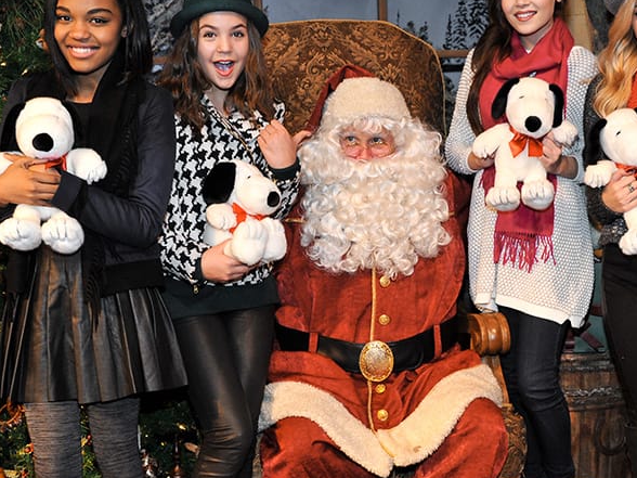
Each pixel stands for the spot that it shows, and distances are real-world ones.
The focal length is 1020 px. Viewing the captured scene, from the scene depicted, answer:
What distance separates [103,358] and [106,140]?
0.50 meters

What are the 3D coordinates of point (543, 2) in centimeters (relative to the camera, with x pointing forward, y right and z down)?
(282, 62, -65)

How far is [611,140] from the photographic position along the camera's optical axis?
2534 millimetres

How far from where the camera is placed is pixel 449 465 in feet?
8.75

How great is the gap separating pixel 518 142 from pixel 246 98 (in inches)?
28.9

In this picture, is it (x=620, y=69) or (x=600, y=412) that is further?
(x=600, y=412)

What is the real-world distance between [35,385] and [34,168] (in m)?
0.50

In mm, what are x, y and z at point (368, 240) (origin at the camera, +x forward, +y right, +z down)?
(2895, 143, 3)

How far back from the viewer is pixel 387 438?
110 inches

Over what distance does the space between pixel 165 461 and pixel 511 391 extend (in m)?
1.05

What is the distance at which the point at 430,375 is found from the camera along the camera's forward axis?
2892 millimetres

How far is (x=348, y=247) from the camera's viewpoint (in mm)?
2912

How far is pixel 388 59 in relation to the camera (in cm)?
333

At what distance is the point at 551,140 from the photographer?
8.91 ft

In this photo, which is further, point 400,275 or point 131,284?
point 400,275

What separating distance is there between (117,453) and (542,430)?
1.25m

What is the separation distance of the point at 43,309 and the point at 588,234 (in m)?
1.54

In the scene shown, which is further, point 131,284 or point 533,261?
point 533,261

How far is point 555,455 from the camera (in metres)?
3.01

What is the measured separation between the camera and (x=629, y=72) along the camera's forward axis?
104 inches

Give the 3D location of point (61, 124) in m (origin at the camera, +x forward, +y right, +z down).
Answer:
(2.26, -0.56, -0.25)
